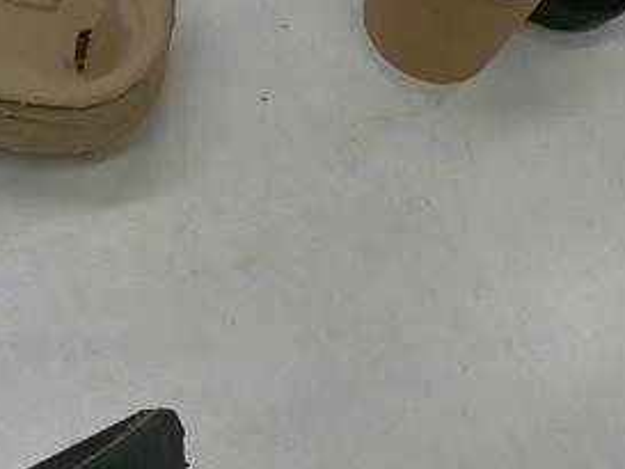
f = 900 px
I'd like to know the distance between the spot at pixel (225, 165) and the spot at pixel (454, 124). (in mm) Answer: From the spot at pixel (225, 165) to the spot at pixel (454, 124) it is 111 millimetres.
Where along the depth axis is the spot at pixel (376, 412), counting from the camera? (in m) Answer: The distance between the lens and the spot at pixel (376, 412) is 0.366 metres.
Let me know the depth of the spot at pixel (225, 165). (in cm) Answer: From the lens, the spot at pixel (225, 165) is about 40.2 centimetres away.
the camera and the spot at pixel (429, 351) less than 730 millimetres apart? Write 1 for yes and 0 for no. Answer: 1
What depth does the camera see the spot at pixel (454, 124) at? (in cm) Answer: The range from the camera to the spot at pixel (454, 124) is 43.2 centimetres.
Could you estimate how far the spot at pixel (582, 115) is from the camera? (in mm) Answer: The camera sees the spot at pixel (582, 115) at a depth of 449 millimetres.
